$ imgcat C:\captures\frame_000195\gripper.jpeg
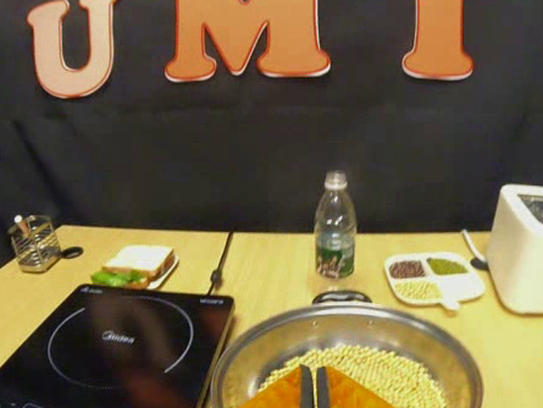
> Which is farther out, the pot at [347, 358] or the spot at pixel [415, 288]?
the spot at pixel [415, 288]
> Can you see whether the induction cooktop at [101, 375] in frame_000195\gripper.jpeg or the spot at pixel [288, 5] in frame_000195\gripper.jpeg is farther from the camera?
the spot at pixel [288, 5] in frame_000195\gripper.jpeg
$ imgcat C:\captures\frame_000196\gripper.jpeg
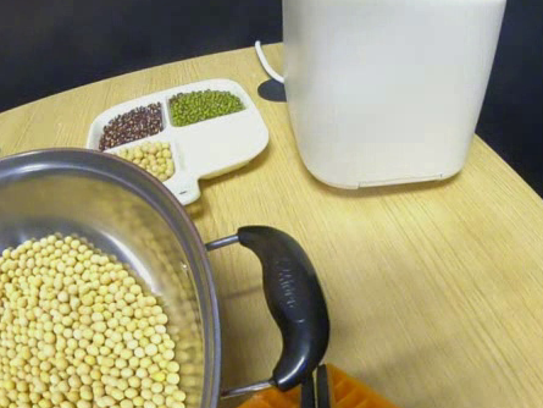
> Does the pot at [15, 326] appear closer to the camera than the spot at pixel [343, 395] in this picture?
no
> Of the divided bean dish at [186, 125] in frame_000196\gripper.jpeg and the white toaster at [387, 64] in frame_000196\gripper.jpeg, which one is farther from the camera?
the divided bean dish
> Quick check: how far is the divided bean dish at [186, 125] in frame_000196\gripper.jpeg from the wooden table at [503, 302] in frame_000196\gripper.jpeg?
286 mm
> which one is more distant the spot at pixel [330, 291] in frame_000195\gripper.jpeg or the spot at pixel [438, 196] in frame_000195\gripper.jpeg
the spot at pixel [438, 196] in frame_000195\gripper.jpeg
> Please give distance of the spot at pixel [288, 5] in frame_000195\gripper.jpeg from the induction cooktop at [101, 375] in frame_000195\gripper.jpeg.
795 mm
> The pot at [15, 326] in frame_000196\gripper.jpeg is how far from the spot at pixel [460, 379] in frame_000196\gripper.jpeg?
258 mm
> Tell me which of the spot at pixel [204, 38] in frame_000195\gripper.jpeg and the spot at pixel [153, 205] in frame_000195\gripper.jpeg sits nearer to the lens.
the spot at pixel [204, 38] in frame_000195\gripper.jpeg
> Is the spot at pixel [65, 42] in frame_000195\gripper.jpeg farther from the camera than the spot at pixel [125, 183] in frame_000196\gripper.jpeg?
yes
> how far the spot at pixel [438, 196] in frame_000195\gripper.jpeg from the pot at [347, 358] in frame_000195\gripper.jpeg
561 mm
